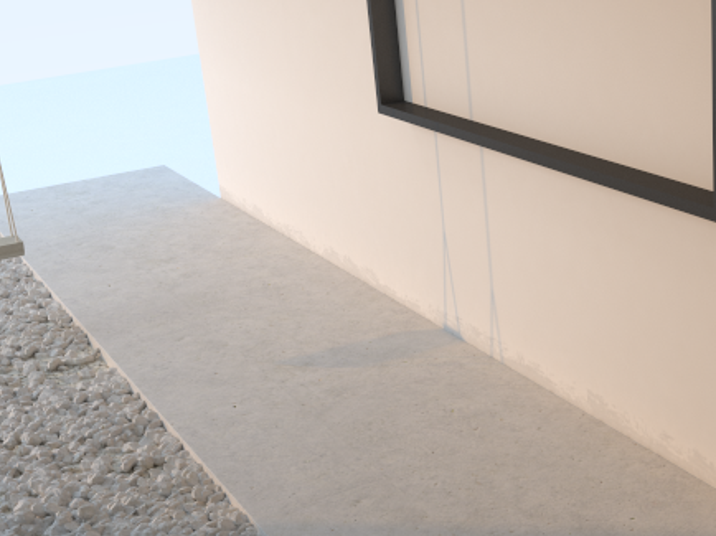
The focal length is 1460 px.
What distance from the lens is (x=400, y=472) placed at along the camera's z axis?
13.1ft

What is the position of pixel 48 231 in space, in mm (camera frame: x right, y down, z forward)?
(-1495, -166, 7180)

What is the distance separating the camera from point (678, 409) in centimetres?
379

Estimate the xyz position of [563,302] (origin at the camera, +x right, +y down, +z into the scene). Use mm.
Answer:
(602, 102, 4277)

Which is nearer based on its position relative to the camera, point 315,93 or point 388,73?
point 388,73

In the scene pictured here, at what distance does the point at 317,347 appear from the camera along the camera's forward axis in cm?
510

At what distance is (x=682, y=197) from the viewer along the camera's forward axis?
11.2 ft

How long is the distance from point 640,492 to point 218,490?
1.18m

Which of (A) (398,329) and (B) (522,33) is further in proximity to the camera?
(A) (398,329)

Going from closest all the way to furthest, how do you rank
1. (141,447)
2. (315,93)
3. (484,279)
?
(141,447)
(484,279)
(315,93)

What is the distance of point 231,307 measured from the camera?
5661 mm

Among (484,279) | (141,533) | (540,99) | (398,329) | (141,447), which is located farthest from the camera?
(398,329)

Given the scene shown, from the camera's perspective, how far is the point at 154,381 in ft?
16.2

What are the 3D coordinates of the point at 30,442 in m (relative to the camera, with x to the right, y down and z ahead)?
(-1.04, 0.55, 4.61)

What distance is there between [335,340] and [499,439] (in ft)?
3.73

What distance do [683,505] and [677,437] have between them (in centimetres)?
25

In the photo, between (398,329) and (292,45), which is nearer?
(398,329)

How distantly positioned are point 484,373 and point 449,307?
1.45 ft

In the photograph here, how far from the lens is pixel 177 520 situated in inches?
153

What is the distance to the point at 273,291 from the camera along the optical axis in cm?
581

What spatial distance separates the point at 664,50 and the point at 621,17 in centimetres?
19

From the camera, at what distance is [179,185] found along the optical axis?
310 inches

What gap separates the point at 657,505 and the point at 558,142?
3.50 ft
